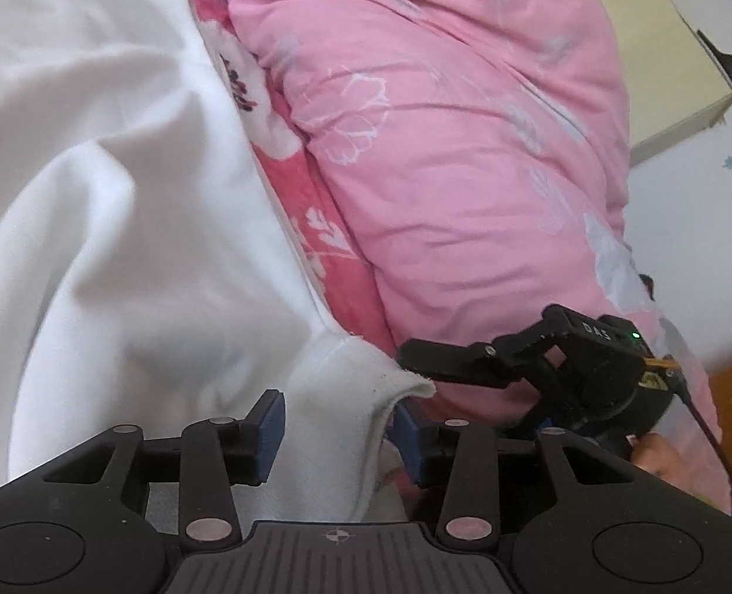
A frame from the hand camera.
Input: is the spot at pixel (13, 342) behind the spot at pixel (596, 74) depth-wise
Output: No.
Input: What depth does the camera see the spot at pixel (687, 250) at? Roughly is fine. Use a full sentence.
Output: The spot at pixel (687, 250) sits 58 in from the camera.
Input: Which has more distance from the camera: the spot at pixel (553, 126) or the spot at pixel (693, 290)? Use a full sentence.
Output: Looking at the spot at pixel (693, 290) and the spot at pixel (553, 126), the one further back is the spot at pixel (693, 290).
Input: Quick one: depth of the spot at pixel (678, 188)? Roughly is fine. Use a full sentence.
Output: From the viewpoint of this photo, the spot at pixel (678, 188) is 57 in away.
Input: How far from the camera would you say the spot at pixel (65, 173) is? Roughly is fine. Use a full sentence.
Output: The depth of the spot at pixel (65, 173) is 5 in.
